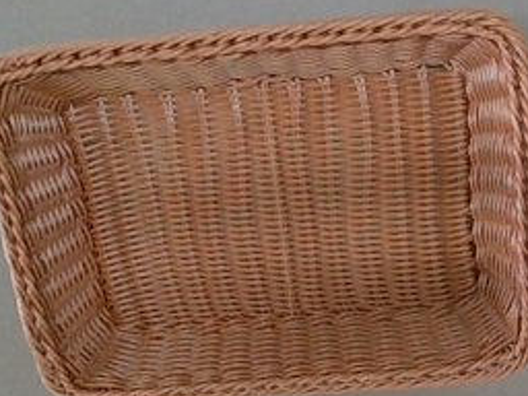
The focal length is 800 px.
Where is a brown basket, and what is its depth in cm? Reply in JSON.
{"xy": [256, 211], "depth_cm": 56.6}
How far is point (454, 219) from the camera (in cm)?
56.5
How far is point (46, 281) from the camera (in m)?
0.532
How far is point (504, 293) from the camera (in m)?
0.540
